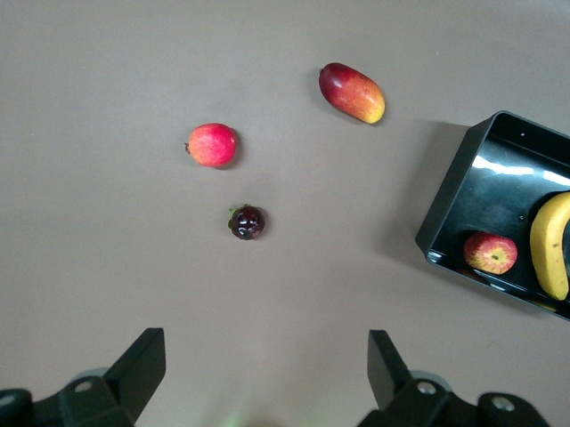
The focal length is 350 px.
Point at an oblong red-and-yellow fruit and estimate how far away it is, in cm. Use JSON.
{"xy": [352, 92], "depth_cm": 53.7}
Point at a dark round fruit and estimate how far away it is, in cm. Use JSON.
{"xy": [247, 222], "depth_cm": 59.2}
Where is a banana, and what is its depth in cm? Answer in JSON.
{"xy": [551, 245], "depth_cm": 55.2}
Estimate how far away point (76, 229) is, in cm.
67.3
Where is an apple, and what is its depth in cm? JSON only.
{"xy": [490, 253], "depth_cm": 54.3}
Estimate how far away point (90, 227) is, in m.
0.669
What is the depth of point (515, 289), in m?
0.607
